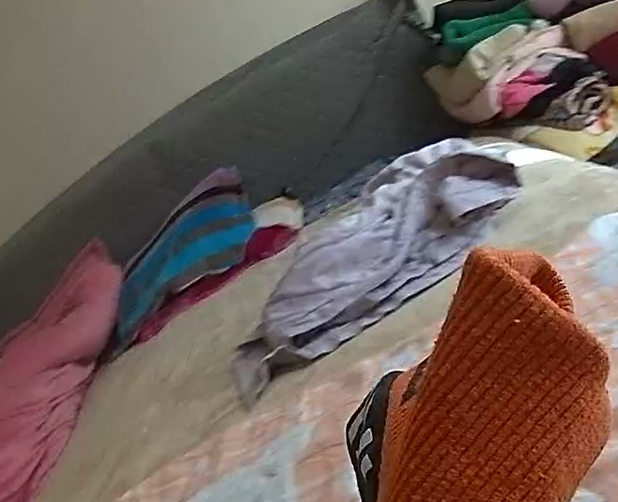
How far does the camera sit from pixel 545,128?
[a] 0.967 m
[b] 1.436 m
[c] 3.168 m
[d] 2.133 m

[b] 1.436 m

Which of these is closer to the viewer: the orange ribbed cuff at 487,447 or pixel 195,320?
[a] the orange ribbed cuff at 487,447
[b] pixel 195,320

[a] the orange ribbed cuff at 487,447

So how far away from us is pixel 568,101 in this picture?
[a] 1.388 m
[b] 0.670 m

[a] 1.388 m

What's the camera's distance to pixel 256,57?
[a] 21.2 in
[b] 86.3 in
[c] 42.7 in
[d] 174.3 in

[b] 86.3 in

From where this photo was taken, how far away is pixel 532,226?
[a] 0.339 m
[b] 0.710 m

[b] 0.710 m

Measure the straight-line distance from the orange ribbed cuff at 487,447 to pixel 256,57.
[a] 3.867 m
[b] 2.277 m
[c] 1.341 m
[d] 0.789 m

[b] 2.277 m

